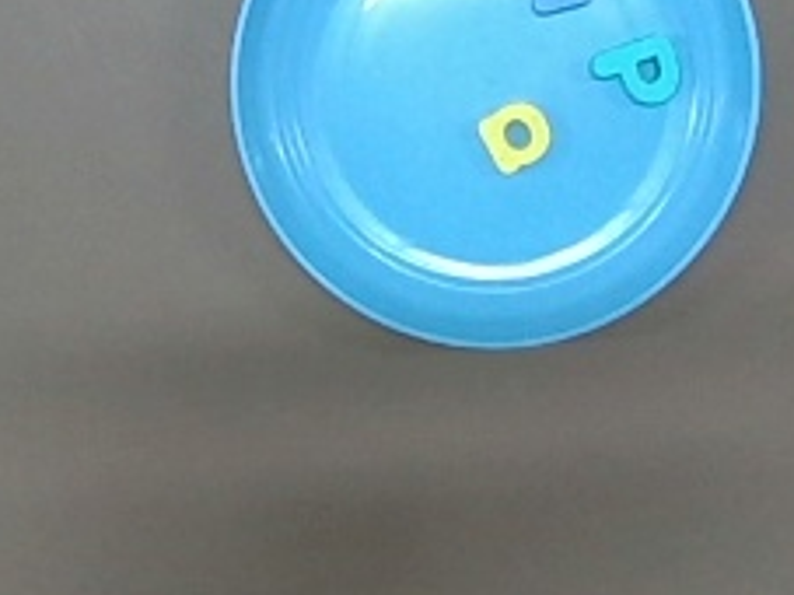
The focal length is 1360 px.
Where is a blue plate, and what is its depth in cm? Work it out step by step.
Position in the image: (498, 40)
Opposite edges: (232, 82), (760, 82)
Size in pixels = 760 - 232 = 528 px
True size: about 19.6 cm
Distance from the camera = focal length * true size / size in pixels = 1360 * 19.6 / 528 = 50.5 cm
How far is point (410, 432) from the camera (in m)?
0.550
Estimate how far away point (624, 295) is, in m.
0.520
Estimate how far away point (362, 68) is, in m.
0.522
